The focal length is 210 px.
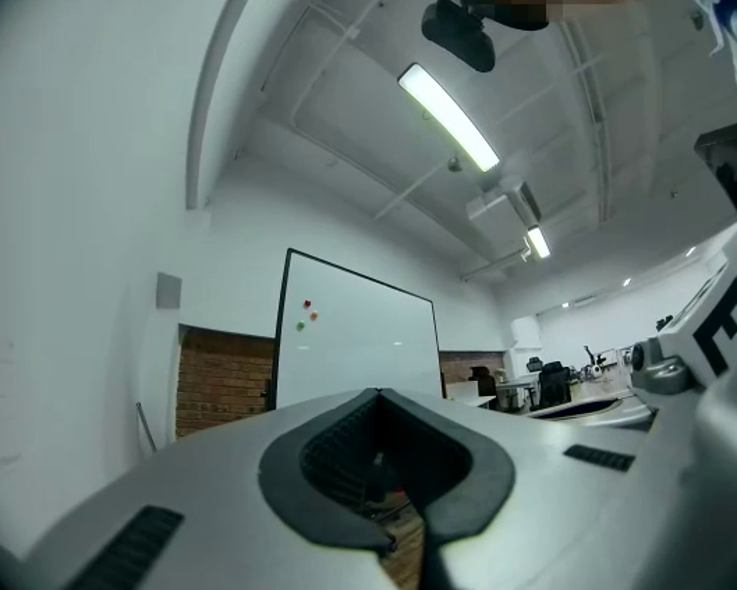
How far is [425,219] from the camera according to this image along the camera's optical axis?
2720 millimetres

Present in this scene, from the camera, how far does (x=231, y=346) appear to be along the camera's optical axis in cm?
133.8

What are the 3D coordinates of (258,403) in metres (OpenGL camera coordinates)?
(-0.786, -0.778, -1.324)

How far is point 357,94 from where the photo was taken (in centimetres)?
136.2

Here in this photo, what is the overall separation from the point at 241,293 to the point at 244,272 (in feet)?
0.530

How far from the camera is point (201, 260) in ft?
4.056

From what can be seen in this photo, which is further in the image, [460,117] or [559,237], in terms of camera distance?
[559,237]

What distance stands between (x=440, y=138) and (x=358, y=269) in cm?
160.1

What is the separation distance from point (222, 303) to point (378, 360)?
109.9 cm

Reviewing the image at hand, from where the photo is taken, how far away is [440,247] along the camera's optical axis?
3345 millimetres

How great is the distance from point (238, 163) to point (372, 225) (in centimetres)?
161.7

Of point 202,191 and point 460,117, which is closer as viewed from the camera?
point 202,191

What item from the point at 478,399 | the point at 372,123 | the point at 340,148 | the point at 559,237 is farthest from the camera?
the point at 559,237

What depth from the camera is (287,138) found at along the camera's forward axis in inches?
63.22

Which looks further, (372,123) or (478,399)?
(478,399)

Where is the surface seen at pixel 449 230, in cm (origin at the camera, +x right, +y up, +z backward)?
(118.5, 94.2, -288.0)

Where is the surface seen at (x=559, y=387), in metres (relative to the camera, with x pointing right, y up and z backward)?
(2.814, -1.403, -2.319)

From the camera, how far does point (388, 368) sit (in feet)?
3.675

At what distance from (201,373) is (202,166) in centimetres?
127.7

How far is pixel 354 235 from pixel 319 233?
449 millimetres

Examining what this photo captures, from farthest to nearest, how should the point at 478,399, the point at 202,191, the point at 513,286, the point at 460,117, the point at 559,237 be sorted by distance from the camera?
the point at 513,286 > the point at 559,237 > the point at 478,399 > the point at 460,117 > the point at 202,191

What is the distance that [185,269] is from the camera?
3.464ft

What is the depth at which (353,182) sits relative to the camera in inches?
83.93
